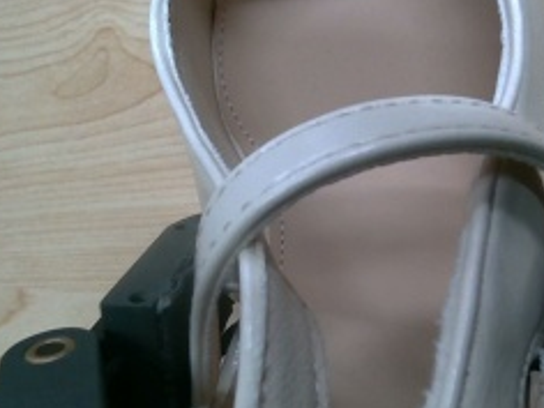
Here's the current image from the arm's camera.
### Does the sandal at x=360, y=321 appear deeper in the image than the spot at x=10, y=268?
No

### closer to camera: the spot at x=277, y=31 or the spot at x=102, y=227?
The spot at x=277, y=31

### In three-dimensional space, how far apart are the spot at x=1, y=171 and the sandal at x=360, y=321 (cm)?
Around 12.3cm

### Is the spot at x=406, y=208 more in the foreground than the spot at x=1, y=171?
Yes

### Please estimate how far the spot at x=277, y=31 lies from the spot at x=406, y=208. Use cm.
Around 4.8cm

